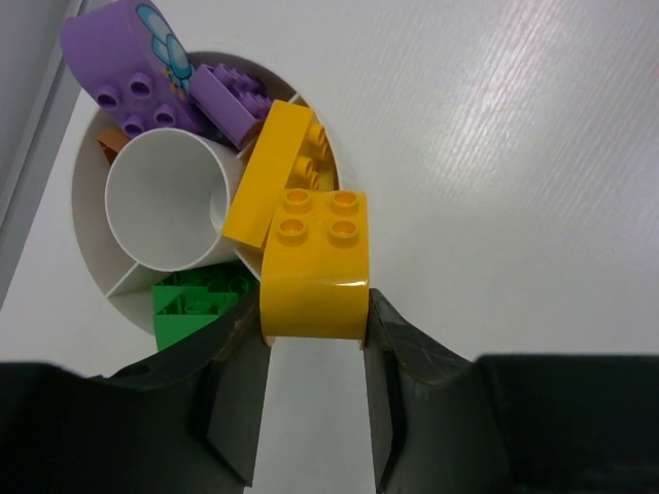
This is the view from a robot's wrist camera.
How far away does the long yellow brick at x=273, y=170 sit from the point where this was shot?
Around 16.5 cm.

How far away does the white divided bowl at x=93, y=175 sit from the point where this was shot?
Around 21.5 cm.

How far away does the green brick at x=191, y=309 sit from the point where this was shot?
Around 20.9 cm.

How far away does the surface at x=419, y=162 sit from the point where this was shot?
Around 26.4 cm.

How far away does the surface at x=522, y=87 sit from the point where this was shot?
Around 24.8 cm.

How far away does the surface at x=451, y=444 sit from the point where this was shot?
Around 4.5 cm.

